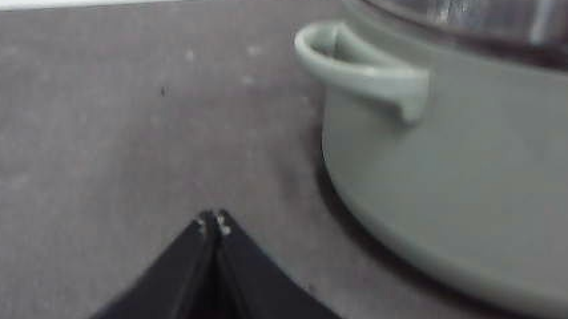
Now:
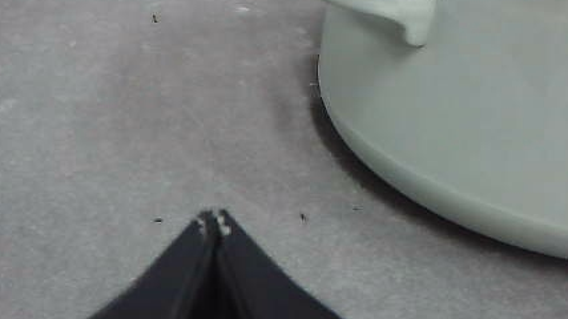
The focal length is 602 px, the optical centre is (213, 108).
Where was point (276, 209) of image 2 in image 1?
hidden
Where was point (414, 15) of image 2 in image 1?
[408, 96]
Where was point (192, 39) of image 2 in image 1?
[199, 111]
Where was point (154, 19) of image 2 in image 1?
[163, 91]
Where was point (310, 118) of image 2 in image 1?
[316, 187]
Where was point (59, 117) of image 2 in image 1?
[71, 192]
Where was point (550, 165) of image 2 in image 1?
[549, 237]
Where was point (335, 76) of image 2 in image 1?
[338, 149]
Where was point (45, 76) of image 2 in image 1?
[58, 151]
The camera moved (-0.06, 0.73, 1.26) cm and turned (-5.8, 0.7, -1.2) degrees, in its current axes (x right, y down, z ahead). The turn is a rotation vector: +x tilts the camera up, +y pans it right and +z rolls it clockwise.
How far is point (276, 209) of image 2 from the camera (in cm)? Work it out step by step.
Match in image 1: hidden, so can't triangulate
Estimated depth ≈ 31.4 cm
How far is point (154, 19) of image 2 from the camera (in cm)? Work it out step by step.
Match in image 1: (163, 91)
Lens distortion: small
With the camera's turn undone = (163, 91) rotated by (5.8, -0.7, 1.2) degrees = (156, 28)
Parallax in y = 28 - 19 = 9 px, too small to triangulate
Estimated depth ≈ 51.9 cm
